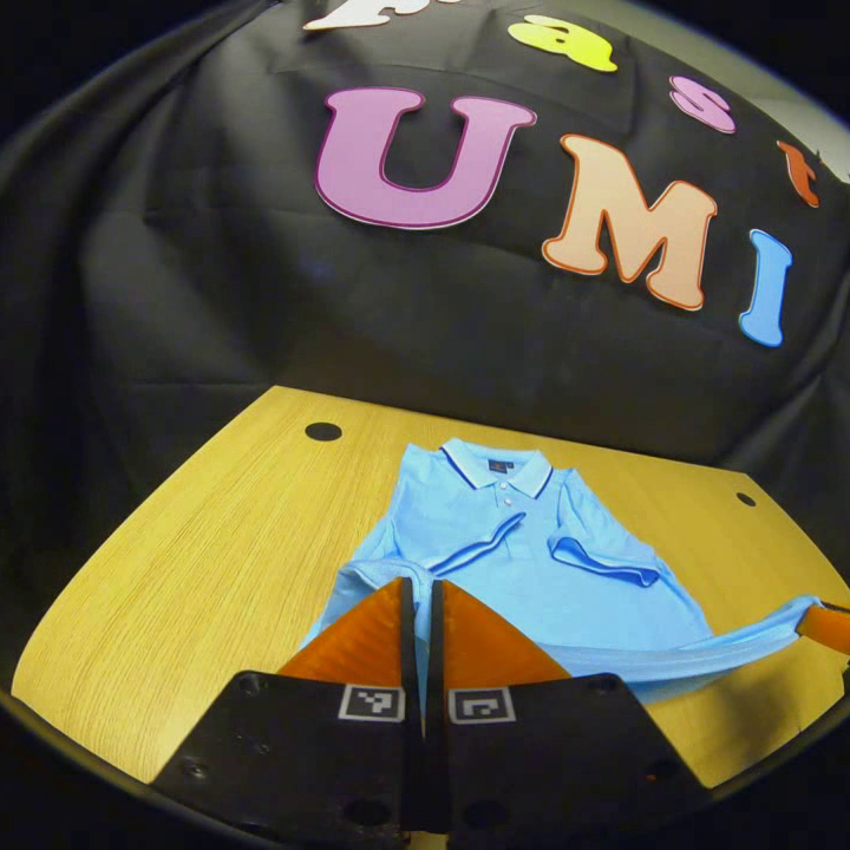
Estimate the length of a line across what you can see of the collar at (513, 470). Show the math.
True size: about 14.0 cm
Edge pixels: (450, 461), (551, 476)
Apparent size = sqrt((551 - 450)^2 + (476 - 461)^2) = 102 px
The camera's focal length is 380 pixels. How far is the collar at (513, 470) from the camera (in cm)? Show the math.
Distance = focal length * true size / apparent size = 380 * 14.0 / 102 = 52.2 cm
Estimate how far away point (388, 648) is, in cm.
9.2
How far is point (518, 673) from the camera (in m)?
0.079
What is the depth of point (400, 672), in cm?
8.1
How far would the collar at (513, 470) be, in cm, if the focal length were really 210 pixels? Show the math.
Distance = focal length * true size / apparent size = 210 * 14.0 / 102 = 28.8 cm
